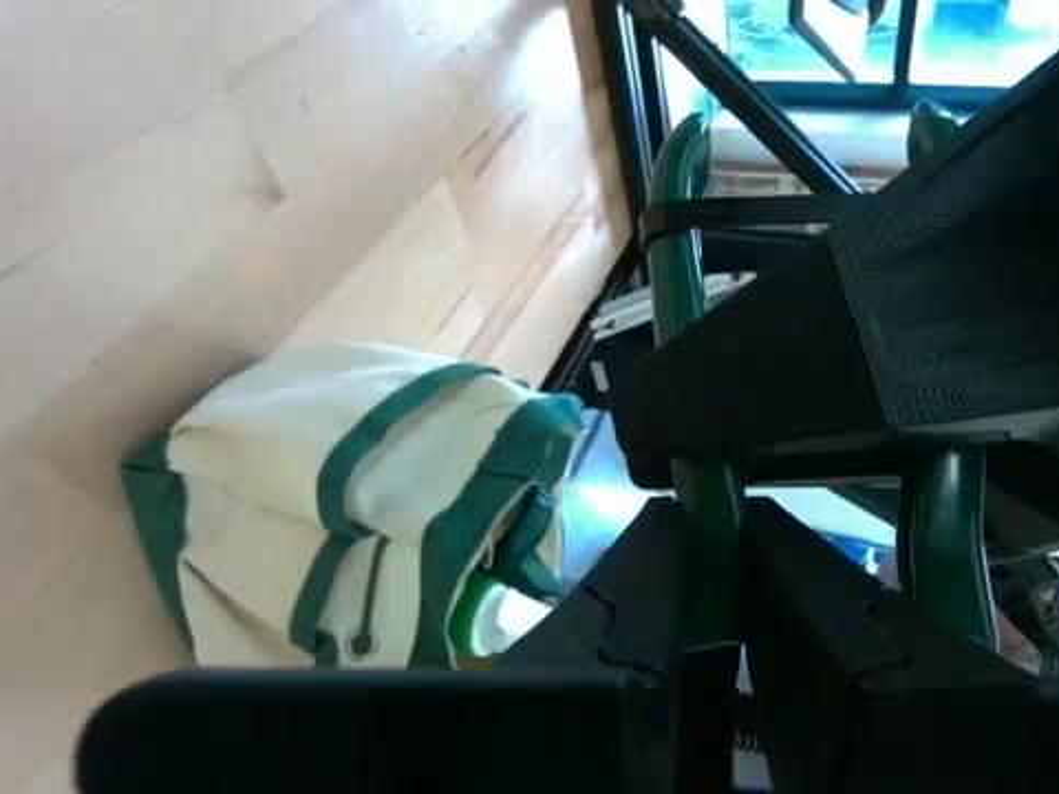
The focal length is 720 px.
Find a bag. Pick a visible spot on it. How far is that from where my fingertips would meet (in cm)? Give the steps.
Where the fingertips would meet: pixel (706, 529), depth ≈ 11.0 cm
Bag: pixel (351, 481), depth ≈ 21.6 cm
Ahead = object depth - fingertip depth = 21.6 - 11.0 = 10.6 cm
Right of the fingertips ≈ -9.7 cm
Down from the fingertips ≈ 0.4 cm
Total distance = sqrt(ahead^2 + right^2 + down^2) = sqrt(10.6^2 + (-9.7)^2 + 0.4^2) = 14.4 cm
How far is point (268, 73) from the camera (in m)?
0.277
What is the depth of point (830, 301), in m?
0.104
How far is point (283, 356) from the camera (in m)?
0.272
